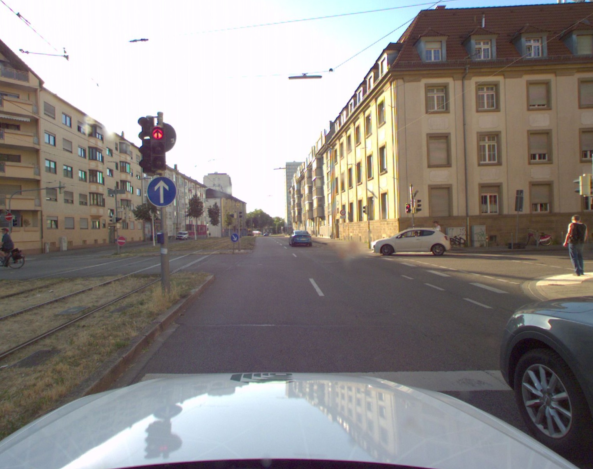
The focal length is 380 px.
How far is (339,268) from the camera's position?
1436cm

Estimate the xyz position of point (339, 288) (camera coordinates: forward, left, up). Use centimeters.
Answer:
(982, -106, -136)

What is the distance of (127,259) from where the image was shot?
20.4 metres

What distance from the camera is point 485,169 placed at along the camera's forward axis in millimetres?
26264

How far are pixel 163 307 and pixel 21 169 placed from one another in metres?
32.7

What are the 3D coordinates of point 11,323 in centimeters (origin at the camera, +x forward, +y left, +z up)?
(594, 483, -148)

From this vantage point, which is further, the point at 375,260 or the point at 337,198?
the point at 337,198

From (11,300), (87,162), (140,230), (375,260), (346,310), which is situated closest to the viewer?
(346,310)

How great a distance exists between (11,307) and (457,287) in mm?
10235

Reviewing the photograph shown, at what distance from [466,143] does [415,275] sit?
668 inches

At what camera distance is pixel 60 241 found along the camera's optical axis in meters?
36.3

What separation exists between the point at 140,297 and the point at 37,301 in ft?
8.14

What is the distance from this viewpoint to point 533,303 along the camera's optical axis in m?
3.15

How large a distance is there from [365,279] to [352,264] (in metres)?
4.50

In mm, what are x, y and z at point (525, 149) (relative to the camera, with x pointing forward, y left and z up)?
(26448, -14822, 5496)

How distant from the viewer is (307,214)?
64.5 meters

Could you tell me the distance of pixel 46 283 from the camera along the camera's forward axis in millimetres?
10750

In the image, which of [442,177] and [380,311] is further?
[442,177]

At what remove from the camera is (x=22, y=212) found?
3213 centimetres

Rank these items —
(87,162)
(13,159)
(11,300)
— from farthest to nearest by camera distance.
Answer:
(87,162) > (13,159) > (11,300)

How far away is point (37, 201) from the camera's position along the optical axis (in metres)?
31.9

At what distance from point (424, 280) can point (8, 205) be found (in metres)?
33.7

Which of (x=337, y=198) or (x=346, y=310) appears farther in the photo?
(x=337, y=198)
